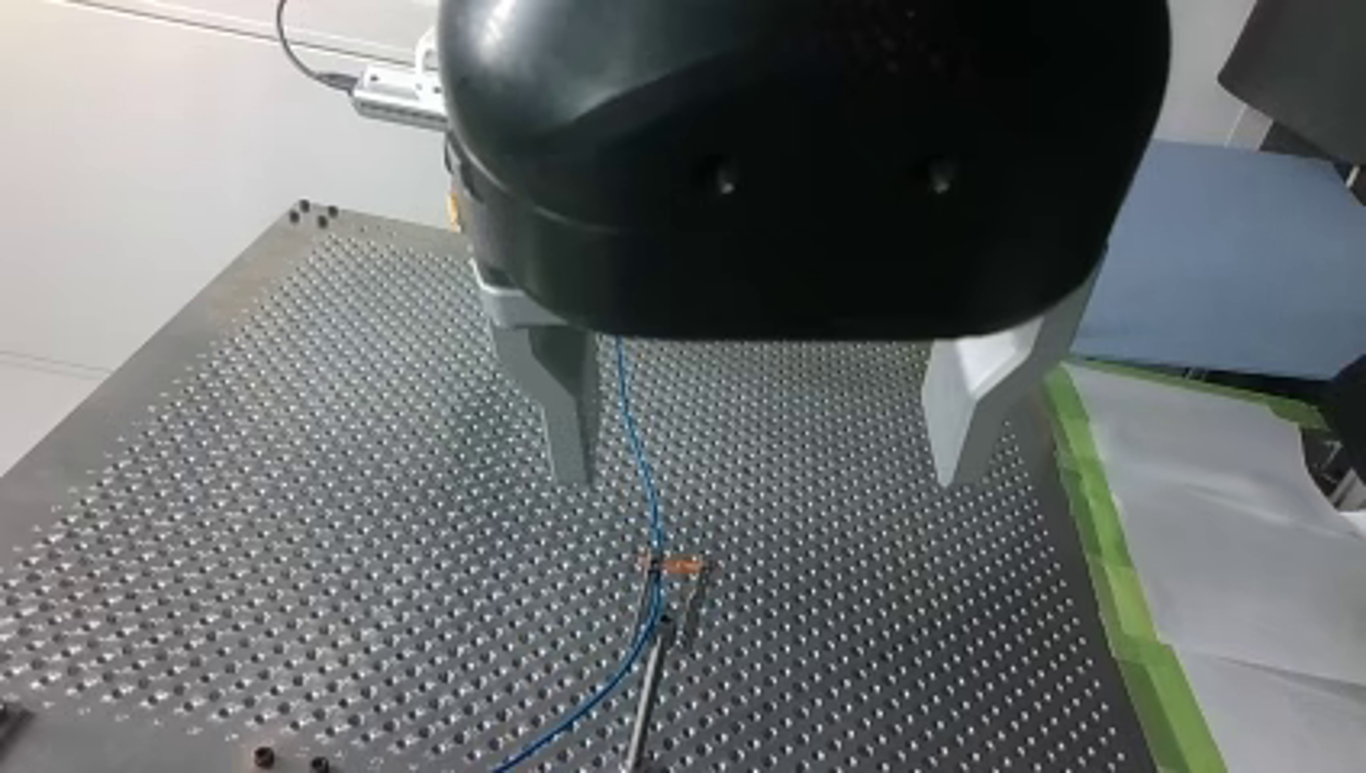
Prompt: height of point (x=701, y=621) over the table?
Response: About 0.000 meters.

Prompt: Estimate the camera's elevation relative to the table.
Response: About 0.488 meters.

